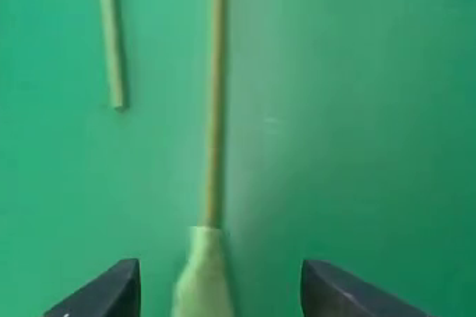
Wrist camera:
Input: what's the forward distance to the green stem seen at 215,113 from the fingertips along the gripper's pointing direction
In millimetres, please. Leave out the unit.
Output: 49
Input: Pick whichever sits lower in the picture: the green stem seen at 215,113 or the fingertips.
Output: the fingertips
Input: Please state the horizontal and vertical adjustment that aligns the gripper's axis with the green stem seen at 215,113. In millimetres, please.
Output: 1 to the right, 33 up
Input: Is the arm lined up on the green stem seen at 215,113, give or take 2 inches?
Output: yes
